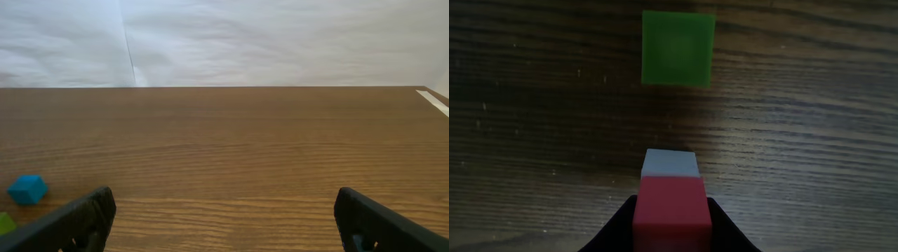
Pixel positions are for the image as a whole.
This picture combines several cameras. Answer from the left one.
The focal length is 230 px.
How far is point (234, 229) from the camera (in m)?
0.27
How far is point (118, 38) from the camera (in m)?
0.56
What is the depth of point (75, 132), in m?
0.45
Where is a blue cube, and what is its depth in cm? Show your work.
Location: (28, 189)
Edge pixels: (18, 179), (39, 200)
Apparent span = sqrt((39 - 18)**2 + (200 - 179)**2) = 30 px
Actual span ~ 4.0 cm
Distance from the camera = focal length * actual span / apparent span = 230 * 4.0 / 30 = 30.7 cm
